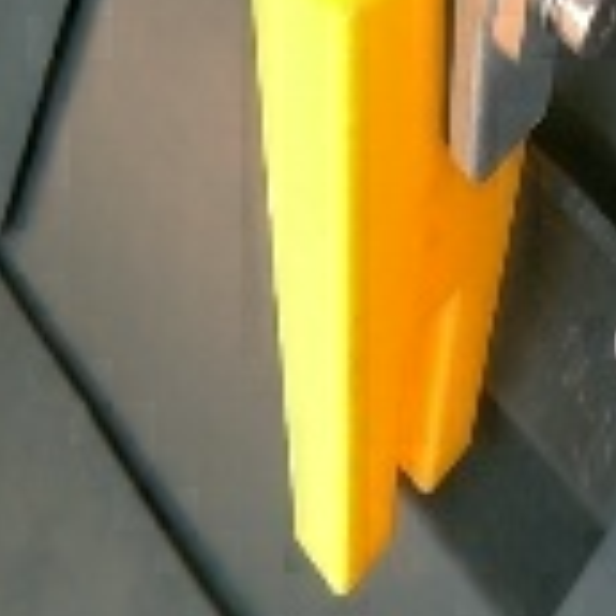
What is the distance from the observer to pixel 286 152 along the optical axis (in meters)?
0.14

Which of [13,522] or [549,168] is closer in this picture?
[549,168]

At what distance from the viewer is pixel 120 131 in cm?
39.2

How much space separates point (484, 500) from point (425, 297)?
0.12 meters

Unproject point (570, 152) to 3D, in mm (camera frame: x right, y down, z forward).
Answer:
(79, -35, 245)

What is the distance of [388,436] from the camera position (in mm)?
202

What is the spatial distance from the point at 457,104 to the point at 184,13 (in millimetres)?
250

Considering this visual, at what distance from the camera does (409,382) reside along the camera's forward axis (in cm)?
20.4

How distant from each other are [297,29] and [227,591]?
30.1cm

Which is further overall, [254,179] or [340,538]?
[254,179]

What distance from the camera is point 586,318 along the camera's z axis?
27.0 cm

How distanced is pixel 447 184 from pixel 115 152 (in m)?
0.27

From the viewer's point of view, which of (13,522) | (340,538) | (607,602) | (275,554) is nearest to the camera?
(340,538)

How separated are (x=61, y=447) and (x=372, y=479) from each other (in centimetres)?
24.6

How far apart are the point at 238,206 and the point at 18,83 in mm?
128

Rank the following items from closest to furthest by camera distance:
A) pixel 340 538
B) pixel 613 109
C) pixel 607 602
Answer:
pixel 340 538 < pixel 613 109 < pixel 607 602

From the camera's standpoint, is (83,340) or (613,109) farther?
(83,340)

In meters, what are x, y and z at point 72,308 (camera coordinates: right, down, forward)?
(-0.115, -0.001, 0.428)

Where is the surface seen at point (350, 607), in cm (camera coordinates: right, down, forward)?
(1.8, 9.2, 35.2)

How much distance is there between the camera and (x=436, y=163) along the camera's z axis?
15.1 cm

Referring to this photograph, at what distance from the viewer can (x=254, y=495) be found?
0.37m

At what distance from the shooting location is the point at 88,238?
0.41 m

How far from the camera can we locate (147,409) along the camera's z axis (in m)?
0.41
